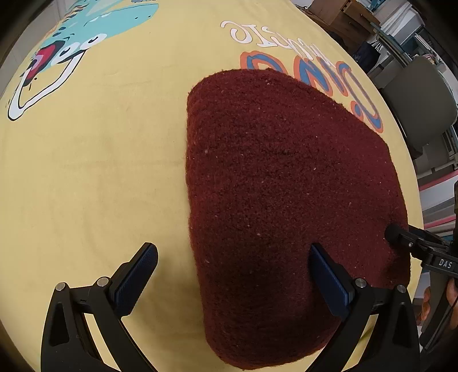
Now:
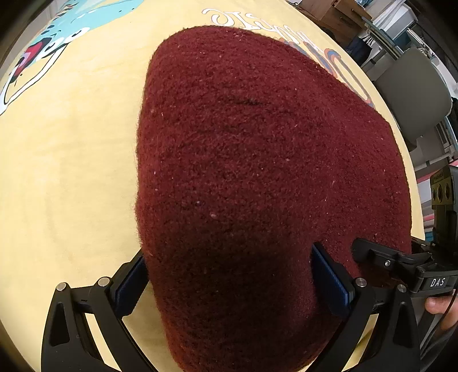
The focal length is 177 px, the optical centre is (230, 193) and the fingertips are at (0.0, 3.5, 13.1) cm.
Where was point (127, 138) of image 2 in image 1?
[164, 160]
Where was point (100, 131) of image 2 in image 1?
[136, 152]
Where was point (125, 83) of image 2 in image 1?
[156, 103]
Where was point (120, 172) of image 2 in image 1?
[160, 192]
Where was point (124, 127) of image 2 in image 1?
[160, 149]
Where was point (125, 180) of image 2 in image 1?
[165, 199]
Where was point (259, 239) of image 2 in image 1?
[286, 249]
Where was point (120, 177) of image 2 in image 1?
[160, 196]
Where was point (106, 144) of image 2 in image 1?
[144, 164]
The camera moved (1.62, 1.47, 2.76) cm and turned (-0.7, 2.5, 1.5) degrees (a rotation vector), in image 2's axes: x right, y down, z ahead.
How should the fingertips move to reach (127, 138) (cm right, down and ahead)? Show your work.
Match in image 1: (164, 160)
Lens distortion: too large to triangulate
Depth by eye ≈ 12.0 cm
Right of the camera ≈ -8.3 cm
Down from the camera ≈ -4.4 cm
Offset = (right, down, depth) - fingertips = (-8.3, -4.4, 12.0) - (0.0, 3.5, 13.1) = (-8.3, -7.9, -1.1) cm
Between the fingers? no
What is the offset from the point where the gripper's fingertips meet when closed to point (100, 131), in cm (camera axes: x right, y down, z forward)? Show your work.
Match in image 1: (136, 152)
Lens distortion: too large to triangulate
Depth by eye ≈ 11.6 cm
Right of the camera ≈ -11.3 cm
Down from the camera ≈ -5.3 cm
Offset = (right, down, depth) - fingertips = (-11.3, -5.3, 11.6) - (0.0, 3.5, 13.1) = (-11.3, -8.8, -1.5) cm
Between the fingers? no
